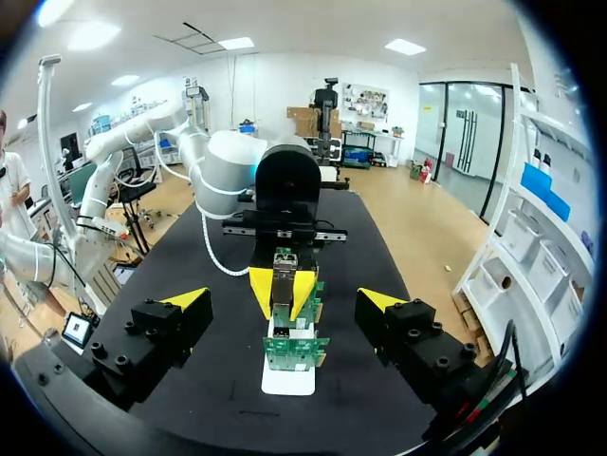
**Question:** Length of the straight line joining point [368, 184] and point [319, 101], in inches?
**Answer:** 59.0 inches

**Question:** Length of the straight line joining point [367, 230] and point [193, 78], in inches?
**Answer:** 175.2 inches

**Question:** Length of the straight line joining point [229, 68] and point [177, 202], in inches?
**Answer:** 109.7 inches

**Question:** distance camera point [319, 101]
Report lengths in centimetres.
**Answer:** 207.7 centimetres

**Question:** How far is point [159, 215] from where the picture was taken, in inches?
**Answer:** 85.3 inches

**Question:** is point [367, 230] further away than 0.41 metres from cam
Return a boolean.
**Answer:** True

